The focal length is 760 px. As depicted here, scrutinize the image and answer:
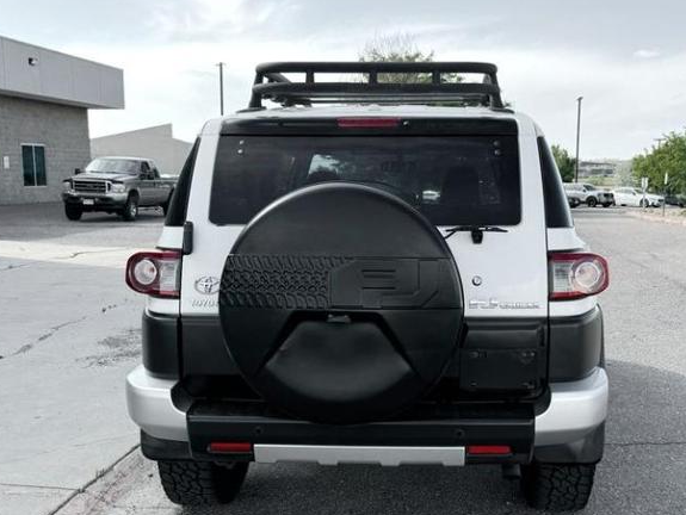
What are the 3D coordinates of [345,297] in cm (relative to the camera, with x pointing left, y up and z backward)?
(-1, -14, -270)

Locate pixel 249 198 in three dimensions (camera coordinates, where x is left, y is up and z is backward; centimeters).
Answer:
(38, 24, -319)

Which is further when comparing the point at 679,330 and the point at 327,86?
the point at 679,330

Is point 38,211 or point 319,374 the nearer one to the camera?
point 319,374

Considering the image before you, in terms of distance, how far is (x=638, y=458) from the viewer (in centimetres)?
427

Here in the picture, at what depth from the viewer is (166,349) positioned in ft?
10.1

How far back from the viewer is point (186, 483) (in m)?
3.53

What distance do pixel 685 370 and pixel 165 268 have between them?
4.88m

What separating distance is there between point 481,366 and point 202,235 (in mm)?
1230

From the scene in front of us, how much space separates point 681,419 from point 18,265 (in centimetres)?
1080

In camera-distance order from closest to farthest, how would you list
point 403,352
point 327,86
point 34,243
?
point 403,352, point 327,86, point 34,243

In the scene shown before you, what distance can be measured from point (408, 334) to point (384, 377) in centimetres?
18

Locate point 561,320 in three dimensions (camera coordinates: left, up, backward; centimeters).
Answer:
(-85, -24, -290)

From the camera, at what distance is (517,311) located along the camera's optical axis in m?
2.89

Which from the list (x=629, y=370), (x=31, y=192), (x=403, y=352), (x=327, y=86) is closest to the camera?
(x=403, y=352)

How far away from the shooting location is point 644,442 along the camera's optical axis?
178 inches

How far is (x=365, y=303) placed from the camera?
2695mm

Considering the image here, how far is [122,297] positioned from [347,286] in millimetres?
7503

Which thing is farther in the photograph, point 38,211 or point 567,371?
point 38,211

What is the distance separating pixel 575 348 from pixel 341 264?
38.8 inches

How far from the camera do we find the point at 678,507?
11.9ft

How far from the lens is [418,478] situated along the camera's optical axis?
13.4 feet

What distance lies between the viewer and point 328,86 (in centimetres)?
434
